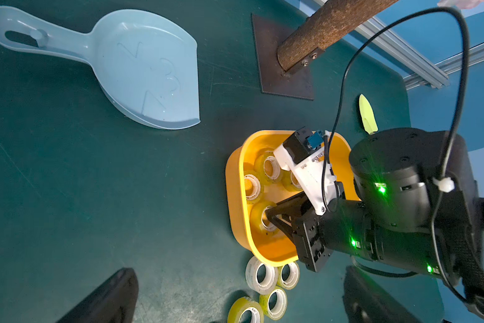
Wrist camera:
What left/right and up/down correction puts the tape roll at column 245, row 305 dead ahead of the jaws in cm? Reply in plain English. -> For a straight-on approach to the tape roll at column 245, row 305, shift the end effector 0.6 centimetres to the right and 21.0 centimetres down.
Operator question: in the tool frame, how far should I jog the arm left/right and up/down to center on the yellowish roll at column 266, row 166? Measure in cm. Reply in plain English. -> Aligning the claw with the yellowish roll at column 266, row 166 in the gripper frame takes 4.1 centimetres to the right and 9.1 centimetres down.
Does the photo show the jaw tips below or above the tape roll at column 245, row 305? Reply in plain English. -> The jaw tips appear above the tape roll at column 245, row 305 in the photo.
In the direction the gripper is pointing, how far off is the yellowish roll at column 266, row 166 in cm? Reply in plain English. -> Along the tool axis, the yellowish roll at column 266, row 166 sits beyond the tool tip by 22.7 centimetres.
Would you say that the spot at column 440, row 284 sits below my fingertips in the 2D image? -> Yes.
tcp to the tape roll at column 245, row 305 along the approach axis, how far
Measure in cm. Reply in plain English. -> The forward distance from the fingertips along the gripper's axis to the tape roll at column 245, row 305 is 9.7 centimetres.
